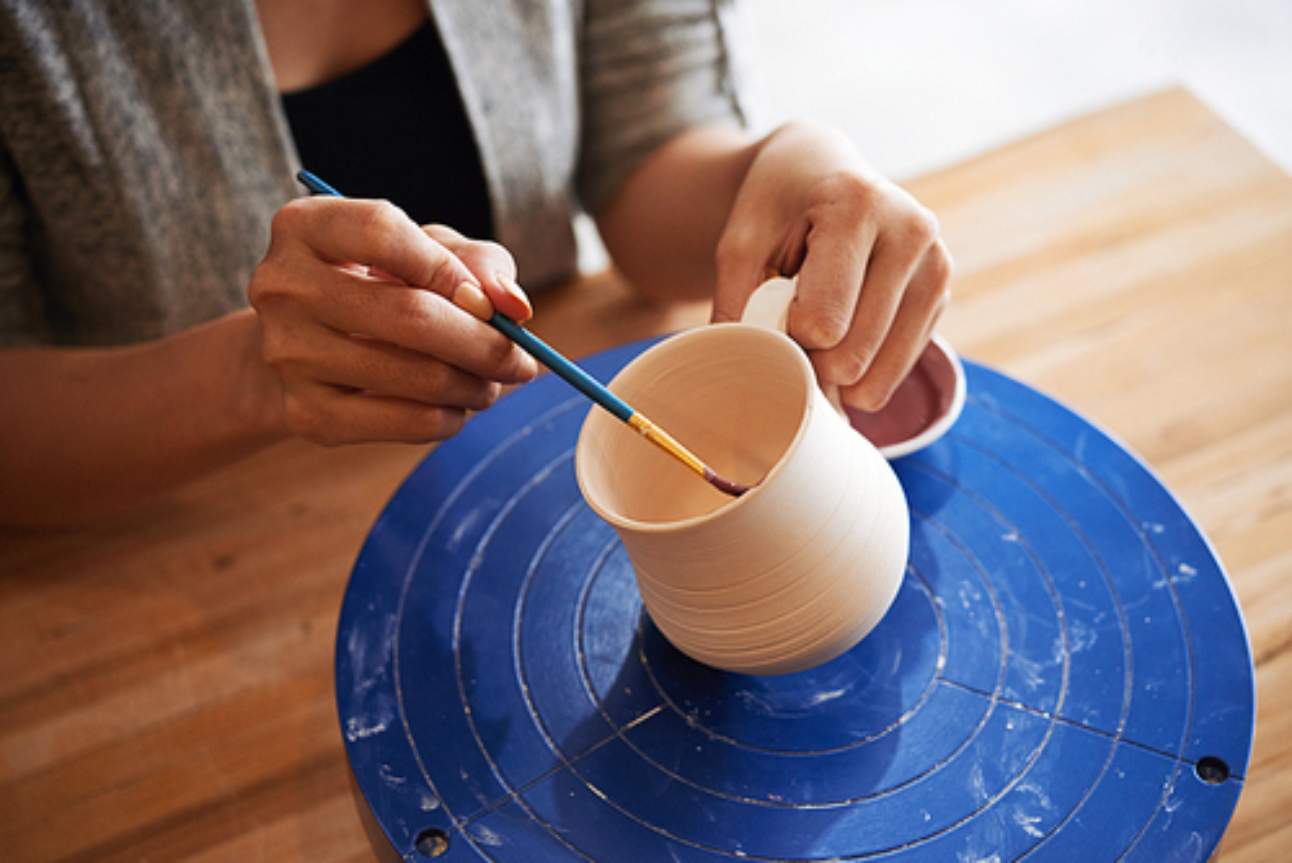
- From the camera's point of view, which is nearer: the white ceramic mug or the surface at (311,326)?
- the white ceramic mug
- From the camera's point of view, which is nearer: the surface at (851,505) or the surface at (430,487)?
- the surface at (851,505)
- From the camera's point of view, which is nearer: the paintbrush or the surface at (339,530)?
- the paintbrush
